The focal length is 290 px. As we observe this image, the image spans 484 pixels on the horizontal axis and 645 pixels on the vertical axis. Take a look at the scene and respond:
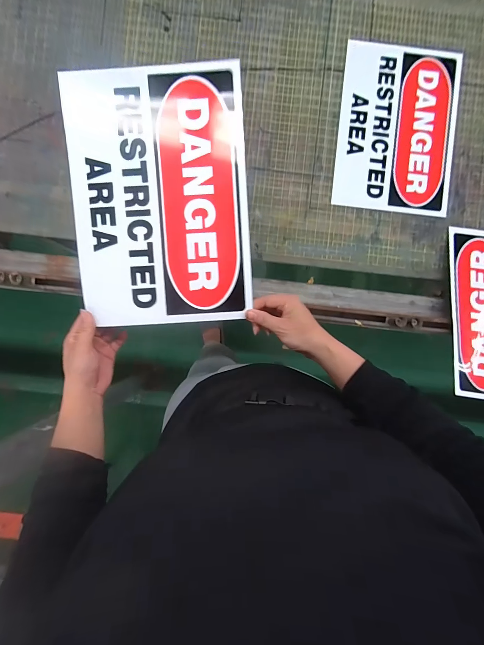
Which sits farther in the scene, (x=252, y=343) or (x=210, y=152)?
(x=252, y=343)

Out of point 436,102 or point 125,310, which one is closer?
point 125,310

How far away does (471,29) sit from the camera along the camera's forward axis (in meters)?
0.63

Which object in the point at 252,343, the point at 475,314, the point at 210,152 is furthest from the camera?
the point at 252,343

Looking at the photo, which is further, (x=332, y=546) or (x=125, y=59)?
(x=125, y=59)

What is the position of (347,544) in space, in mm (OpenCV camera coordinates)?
(81, 170, 221)

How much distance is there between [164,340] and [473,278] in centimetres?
114.9

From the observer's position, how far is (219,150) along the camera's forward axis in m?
0.41

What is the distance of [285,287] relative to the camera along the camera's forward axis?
618 mm

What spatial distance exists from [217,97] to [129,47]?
402mm

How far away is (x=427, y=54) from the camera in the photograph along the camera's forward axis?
0.62 m

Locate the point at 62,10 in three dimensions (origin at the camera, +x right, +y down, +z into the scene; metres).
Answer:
(-0.385, -0.669, 0.617)

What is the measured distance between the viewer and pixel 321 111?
62.0cm

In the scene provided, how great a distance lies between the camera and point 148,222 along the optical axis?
1.376 ft

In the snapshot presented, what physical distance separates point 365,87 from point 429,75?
14.1cm

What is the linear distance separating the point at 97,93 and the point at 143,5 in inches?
16.60

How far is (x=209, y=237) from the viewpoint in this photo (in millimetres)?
421

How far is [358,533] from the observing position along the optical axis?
0.724 ft

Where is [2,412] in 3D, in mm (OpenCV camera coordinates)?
(-1284, 486, 1544)

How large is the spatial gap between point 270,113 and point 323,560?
747 mm

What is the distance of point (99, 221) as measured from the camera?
0.42m

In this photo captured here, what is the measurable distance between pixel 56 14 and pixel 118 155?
20.33 inches

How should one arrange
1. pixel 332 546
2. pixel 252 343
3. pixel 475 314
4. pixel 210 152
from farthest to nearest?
pixel 252 343
pixel 475 314
pixel 210 152
pixel 332 546
